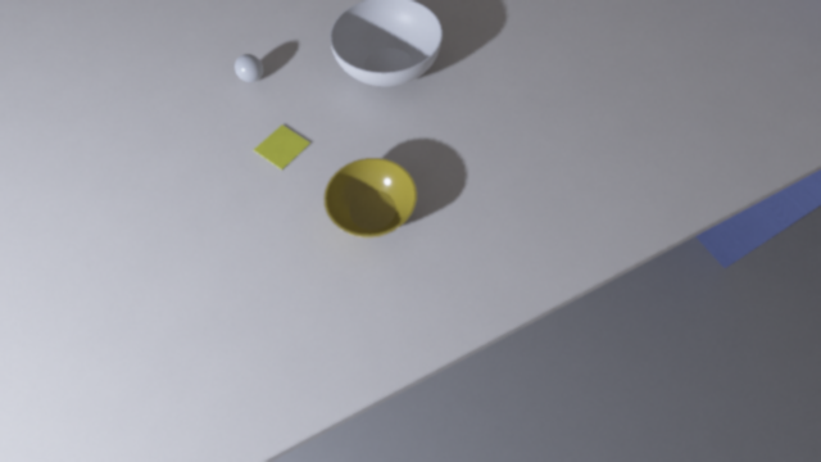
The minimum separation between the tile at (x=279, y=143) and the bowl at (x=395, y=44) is 11.2 cm.
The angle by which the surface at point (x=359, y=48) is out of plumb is 55°.
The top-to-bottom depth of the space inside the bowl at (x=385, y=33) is 5.7 cm.
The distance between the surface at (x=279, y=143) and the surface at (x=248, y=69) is 12.6 cm.
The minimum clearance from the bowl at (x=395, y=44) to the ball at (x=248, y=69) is 11.0 cm.
